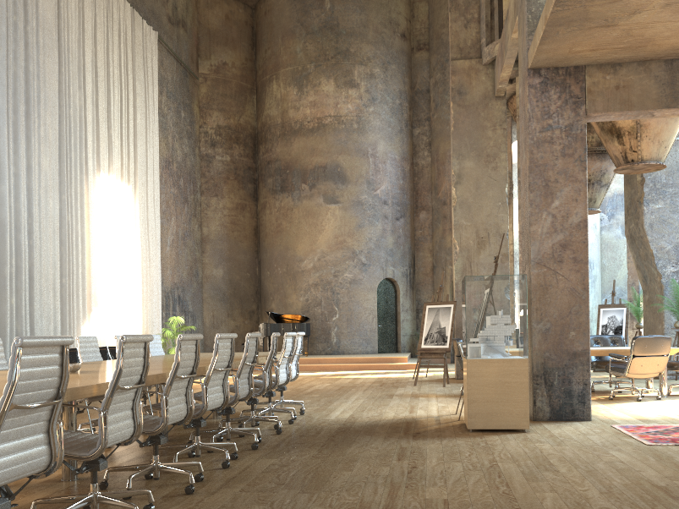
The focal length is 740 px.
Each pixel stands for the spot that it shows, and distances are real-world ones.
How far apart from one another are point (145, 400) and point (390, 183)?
15476 millimetres

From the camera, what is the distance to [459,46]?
15766 mm

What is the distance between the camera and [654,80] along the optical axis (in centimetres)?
827

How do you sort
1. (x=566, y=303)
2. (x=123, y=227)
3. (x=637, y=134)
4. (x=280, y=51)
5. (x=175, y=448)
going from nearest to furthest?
(x=175, y=448)
(x=566, y=303)
(x=637, y=134)
(x=123, y=227)
(x=280, y=51)

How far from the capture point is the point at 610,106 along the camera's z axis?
8296 millimetres

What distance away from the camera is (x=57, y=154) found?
1376cm

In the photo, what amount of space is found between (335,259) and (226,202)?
13.2 ft

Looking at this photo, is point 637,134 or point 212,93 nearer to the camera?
point 637,134

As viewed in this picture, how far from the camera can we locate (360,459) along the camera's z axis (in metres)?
5.77

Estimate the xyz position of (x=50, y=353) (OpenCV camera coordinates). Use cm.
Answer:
(-122, 42, 307)

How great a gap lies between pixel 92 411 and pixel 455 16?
10.8 metres

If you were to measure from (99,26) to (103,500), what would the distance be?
14103 millimetres

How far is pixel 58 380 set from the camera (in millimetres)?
3143

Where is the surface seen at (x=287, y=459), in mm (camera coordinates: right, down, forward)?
(-419, 1639, 5810)

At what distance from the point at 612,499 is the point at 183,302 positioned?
17662 mm

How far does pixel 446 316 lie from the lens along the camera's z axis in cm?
1351

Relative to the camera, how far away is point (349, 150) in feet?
73.7

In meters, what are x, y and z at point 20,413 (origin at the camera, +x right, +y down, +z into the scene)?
(-1.28, 0.64, 2.91)

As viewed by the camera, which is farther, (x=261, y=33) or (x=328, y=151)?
(x=261, y=33)

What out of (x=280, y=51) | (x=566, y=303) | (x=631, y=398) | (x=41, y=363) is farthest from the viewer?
(x=280, y=51)

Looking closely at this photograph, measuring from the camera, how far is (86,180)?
48.9 ft

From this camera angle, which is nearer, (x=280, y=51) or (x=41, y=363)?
(x=41, y=363)

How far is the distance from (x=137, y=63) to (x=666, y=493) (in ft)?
53.4
